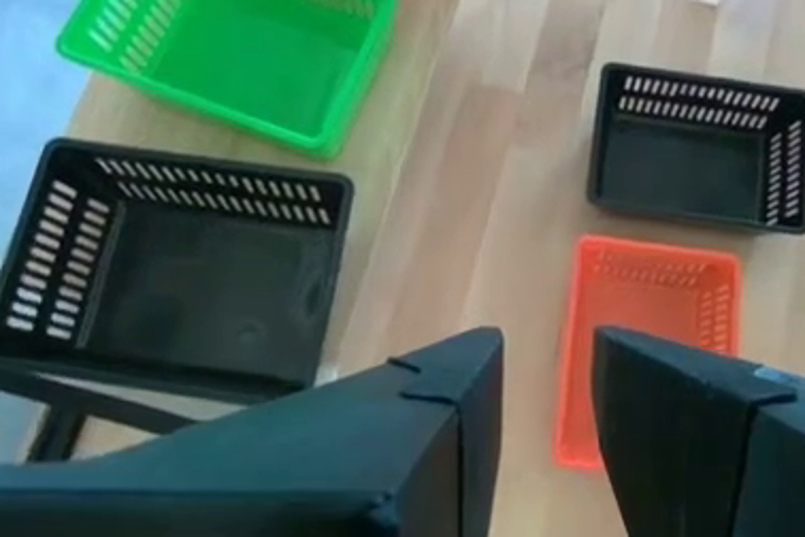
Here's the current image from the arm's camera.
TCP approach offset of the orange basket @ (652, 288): 384 millimetres
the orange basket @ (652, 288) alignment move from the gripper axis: right by 115 millimetres, down by 152 millimetres
